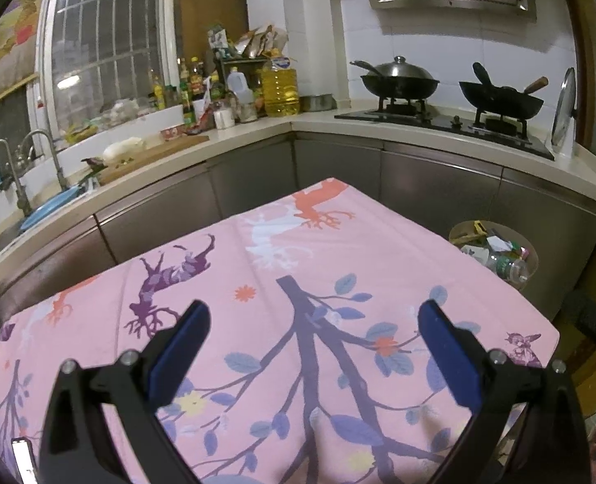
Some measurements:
The direct distance between the surface at x=304, y=251 and the surface at x=262, y=377 works out to 0.216 m.
The direct distance between the surface at x=429, y=167 and the surface at x=293, y=379 works out to 0.635 m.
The direct distance between the surface at x=296, y=90 and the surface at x=132, y=324 works out to 1.102 m.
Out of the surface at x=296, y=90 and the surface at x=429, y=167, closest to the camera is the surface at x=429, y=167.
Along the camera's viewing axis, the surface at x=293, y=379 is 0.240 m out.
The surface at x=354, y=57 is at a depth of 1.035 m.
The depth of the surface at x=132, y=324 exceeds that of the surface at x=262, y=377 by 0.065 m.
